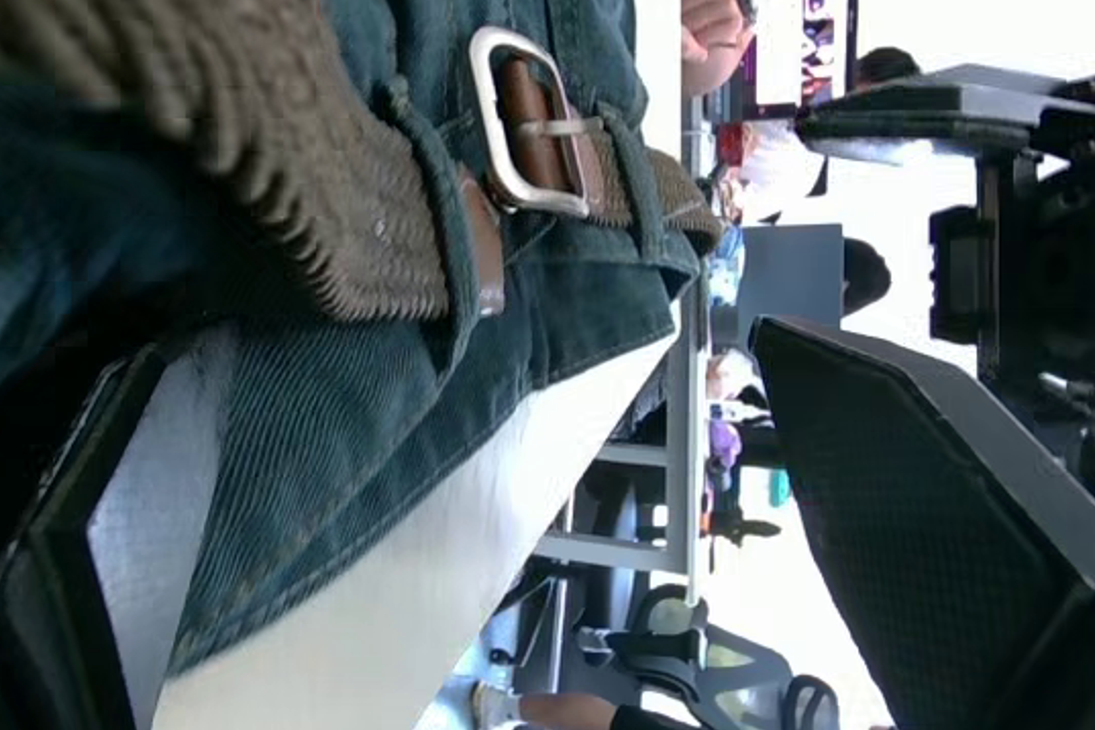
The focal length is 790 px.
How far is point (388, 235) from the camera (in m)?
0.102
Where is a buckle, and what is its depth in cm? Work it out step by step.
Position in the image: (512, 190)
Edge pixels: (517, 34), (545, 211)
Apparent size = sqrt((545 - 517)**2 + (211 - 34)**2) = 179 px
Actual size ~ 3.8 cm
Distance = focal length * actual size / apparent size = 790 * 3.8 / 179 = 16.8 cm
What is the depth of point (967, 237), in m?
0.203
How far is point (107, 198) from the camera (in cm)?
6.4
